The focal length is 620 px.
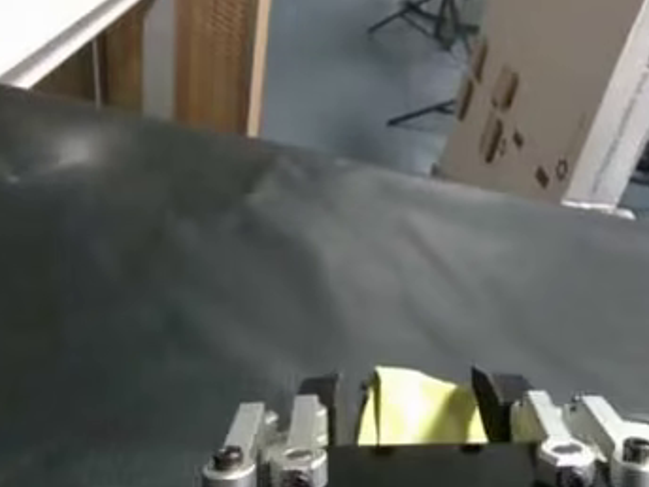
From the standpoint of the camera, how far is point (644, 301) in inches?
11.64

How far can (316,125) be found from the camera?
2179mm

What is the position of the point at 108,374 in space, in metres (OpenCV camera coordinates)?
(-0.071, 0.044, 0.215)

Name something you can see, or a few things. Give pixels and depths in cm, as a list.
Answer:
- yellow fabric [402, 421]: 24.0 cm

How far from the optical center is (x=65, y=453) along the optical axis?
0.191 metres

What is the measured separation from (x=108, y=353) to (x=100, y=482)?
1.92 inches

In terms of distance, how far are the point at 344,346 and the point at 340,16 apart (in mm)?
3157

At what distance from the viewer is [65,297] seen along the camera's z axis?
0.786ft

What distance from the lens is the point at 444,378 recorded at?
9.24 inches

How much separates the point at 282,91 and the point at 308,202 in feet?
6.960

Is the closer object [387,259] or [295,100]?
[387,259]

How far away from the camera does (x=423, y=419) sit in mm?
241

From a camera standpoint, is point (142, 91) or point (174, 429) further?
point (142, 91)

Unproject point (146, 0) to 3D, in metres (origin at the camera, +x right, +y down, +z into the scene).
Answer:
(-0.232, -0.319, 0.841)

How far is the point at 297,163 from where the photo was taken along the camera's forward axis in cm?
34.4

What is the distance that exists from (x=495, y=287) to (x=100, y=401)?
0.566ft

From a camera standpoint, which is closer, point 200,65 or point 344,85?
point 200,65

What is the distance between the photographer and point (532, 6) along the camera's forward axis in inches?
48.95
